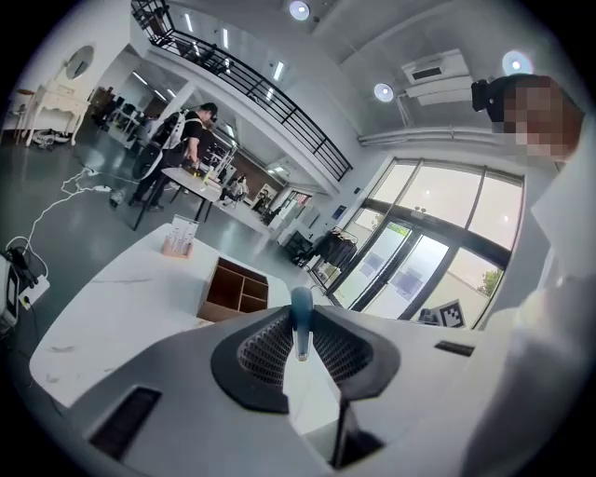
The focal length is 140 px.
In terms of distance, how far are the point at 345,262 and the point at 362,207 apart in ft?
5.616

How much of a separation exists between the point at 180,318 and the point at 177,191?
252.5cm

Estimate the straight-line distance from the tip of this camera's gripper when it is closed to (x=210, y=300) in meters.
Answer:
0.424

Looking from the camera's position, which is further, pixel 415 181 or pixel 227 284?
pixel 415 181

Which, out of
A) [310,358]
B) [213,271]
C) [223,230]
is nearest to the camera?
[213,271]

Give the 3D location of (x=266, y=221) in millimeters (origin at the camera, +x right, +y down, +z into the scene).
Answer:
(-1447, -712, 6108)

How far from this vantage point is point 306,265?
12.704 ft

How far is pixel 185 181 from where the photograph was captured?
3.935 ft

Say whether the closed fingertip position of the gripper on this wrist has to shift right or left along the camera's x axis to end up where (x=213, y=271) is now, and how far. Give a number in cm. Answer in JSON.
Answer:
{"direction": "left", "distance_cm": 25.1}

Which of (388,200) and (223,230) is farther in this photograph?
(388,200)

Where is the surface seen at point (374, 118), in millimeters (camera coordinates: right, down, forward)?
(2582, -4080, 3650)

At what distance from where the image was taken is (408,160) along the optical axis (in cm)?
314.6

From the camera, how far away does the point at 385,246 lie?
2.743 meters

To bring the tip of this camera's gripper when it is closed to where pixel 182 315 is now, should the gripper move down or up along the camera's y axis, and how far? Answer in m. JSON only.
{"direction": "down", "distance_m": 0.146}

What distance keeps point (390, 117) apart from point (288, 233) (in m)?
5.027

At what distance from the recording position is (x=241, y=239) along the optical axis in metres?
2.991

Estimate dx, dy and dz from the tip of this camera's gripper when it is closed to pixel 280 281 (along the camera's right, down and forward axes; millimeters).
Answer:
(-119, 210, 698)

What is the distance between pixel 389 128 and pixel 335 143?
201.1 centimetres

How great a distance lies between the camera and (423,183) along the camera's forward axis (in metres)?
2.602

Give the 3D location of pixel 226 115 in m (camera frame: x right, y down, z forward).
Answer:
(-2.311, -3.861, 3.356)

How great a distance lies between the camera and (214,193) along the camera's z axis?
155.2 centimetres

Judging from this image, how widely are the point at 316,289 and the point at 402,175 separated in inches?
148.80

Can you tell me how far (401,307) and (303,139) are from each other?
472.6 centimetres

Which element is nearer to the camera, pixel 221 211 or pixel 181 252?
pixel 181 252

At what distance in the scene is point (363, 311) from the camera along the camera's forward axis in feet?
8.008

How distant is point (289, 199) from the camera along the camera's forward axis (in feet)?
20.379

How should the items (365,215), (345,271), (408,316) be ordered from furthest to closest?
(365,215), (345,271), (408,316)
